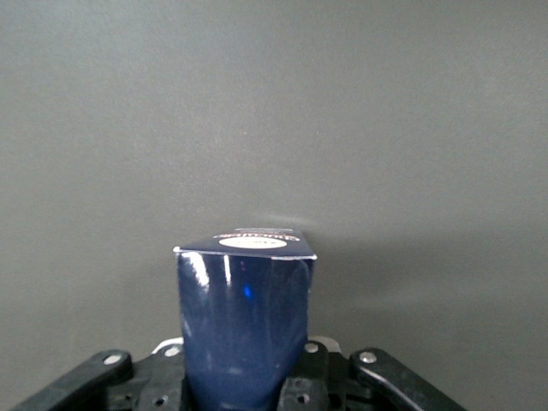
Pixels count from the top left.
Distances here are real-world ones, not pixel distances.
Input: How far apart, point to point, are pixel (34, 319) and pixel (127, 324)?
Output: 0.061 metres
Input: Let me know the depth of pixel (289, 348).
Output: 0.103 metres
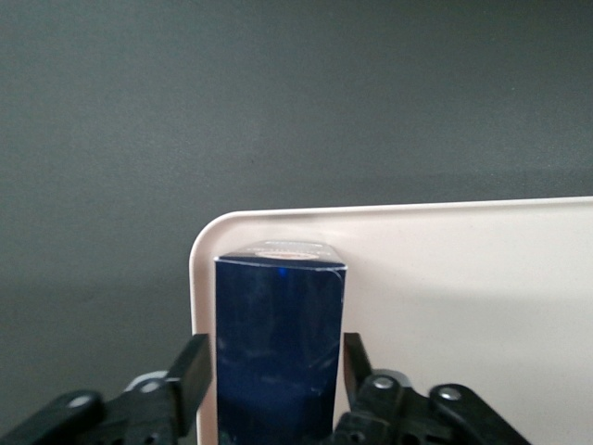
Input: How far apart, point to point, are pixel (384, 425) and pixel (305, 378)?
Output: 0.051 metres
Input: Let me know the depth of pixel (305, 378).
Output: 0.134 metres
